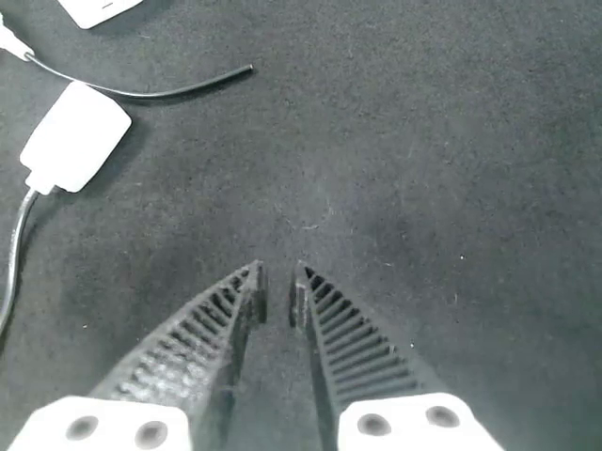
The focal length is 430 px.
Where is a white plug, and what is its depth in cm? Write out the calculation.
Pixel: (76, 136)
Opposite edges: (36, 190), (106, 97)
Size in the image = √((106 − 36)² + (190 − 97)²) = 116 px
Real size ≈ 5.6 cm
Depth = focal length × real size ÷ size in the image = 430 × 5.6 ÷ 116 = 20.8 cm
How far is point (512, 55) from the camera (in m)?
0.202
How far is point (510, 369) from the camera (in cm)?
17.7
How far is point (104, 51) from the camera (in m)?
0.233
